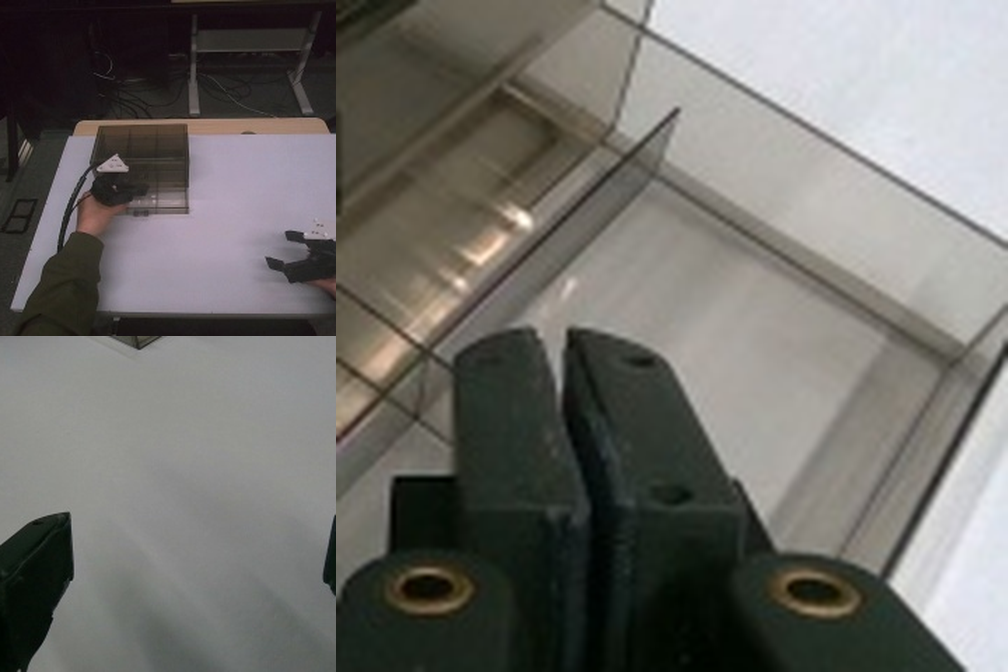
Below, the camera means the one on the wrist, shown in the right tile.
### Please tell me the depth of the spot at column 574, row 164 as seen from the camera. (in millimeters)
204

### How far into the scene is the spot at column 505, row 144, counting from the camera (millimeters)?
202

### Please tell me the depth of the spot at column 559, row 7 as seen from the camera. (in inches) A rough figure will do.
6

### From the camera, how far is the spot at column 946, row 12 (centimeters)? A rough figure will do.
27

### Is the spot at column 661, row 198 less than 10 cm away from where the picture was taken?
no

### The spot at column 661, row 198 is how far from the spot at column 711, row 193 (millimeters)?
9

